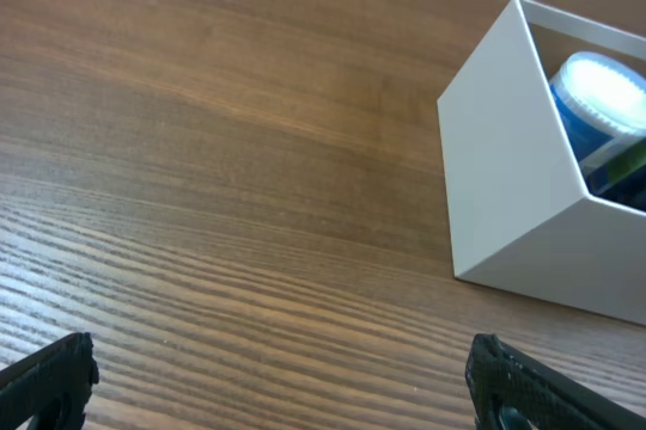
Looking down the gripper's axis, the fingertips are behind the jar seen at (611, 97) by 21.2 centimeters.
The end effector points straight at the jar seen at (611, 97) after shifting 23.4 centimeters right and 2.8 centimeters up.
